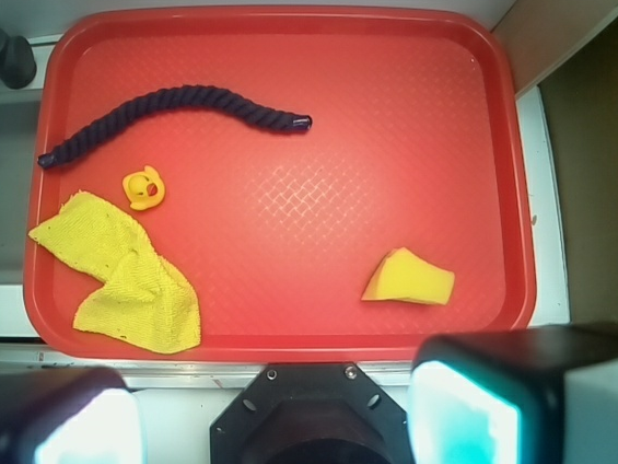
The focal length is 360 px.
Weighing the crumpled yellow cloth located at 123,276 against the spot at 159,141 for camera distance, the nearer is the crumpled yellow cloth located at 123,276.
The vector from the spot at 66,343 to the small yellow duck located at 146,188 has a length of 0.14 meters.
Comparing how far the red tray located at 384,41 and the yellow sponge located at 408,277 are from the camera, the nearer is the yellow sponge.
